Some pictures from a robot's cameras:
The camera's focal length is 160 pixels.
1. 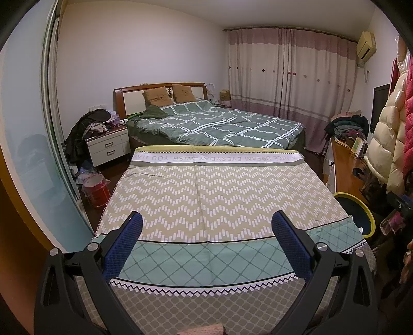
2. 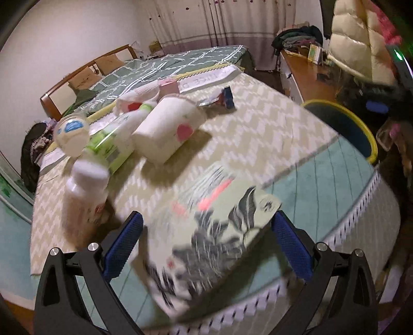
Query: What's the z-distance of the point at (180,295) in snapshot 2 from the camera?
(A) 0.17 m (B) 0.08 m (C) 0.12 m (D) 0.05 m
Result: B
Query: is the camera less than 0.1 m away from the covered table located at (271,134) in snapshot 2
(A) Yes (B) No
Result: B
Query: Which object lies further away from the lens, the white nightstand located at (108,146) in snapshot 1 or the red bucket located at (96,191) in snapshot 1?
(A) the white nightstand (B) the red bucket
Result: A
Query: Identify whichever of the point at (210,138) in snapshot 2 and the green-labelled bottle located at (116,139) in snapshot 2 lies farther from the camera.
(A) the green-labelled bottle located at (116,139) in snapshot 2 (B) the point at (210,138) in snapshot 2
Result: B
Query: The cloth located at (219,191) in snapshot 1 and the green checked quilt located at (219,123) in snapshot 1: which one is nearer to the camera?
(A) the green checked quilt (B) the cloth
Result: B
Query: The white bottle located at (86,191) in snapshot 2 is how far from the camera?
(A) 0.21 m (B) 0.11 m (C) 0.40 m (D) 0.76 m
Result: B
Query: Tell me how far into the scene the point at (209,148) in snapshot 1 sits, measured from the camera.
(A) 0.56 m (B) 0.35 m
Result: A
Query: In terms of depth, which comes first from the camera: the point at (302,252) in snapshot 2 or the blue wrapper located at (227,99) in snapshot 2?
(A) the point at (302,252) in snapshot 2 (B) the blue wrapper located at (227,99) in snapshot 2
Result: A
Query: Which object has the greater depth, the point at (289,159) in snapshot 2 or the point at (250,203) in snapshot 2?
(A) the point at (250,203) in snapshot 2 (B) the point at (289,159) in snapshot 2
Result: B
